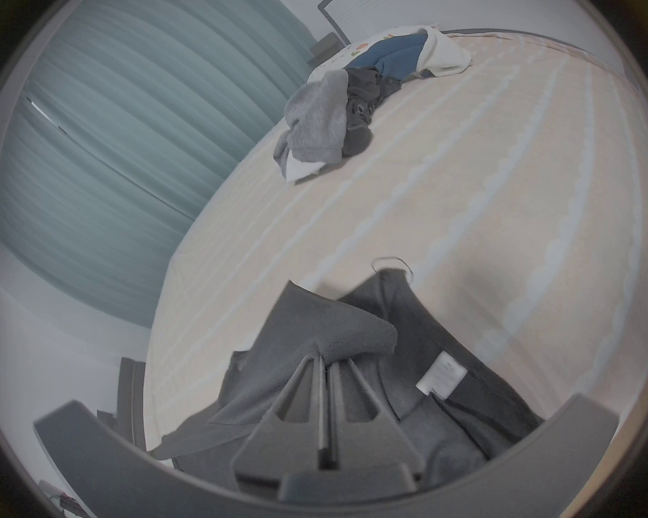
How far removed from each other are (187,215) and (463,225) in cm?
167.3

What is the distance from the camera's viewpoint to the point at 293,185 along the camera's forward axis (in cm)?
33.5

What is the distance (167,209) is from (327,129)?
60.74 inches

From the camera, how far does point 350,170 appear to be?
25.2 cm

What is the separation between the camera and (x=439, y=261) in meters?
0.131

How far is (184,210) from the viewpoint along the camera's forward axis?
1198mm

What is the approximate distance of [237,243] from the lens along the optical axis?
373 mm

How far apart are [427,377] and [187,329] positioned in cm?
49.7

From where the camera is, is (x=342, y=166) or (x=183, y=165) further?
(x=183, y=165)

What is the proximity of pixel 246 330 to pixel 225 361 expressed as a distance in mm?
66

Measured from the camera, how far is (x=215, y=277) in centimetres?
37.2

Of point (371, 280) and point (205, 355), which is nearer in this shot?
point (371, 280)

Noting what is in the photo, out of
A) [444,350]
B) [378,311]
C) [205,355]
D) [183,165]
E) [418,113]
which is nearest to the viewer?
[444,350]

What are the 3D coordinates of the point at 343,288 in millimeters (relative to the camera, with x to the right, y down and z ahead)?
(18, 28, 173)

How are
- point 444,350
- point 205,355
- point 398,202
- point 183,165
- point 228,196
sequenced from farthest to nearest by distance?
1. point 183,165
2. point 228,196
3. point 205,355
4. point 398,202
5. point 444,350

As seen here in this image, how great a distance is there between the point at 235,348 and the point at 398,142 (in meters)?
0.371

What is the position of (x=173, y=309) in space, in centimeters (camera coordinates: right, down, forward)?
(-55.3, 18.6, 53.3)

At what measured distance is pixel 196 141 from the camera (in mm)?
974

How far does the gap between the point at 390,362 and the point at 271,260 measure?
20.8cm

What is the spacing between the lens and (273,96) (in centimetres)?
102.2

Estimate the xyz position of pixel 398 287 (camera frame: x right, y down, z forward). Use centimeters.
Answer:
(5.9, 2.3, 13.9)

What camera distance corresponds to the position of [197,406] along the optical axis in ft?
0.748
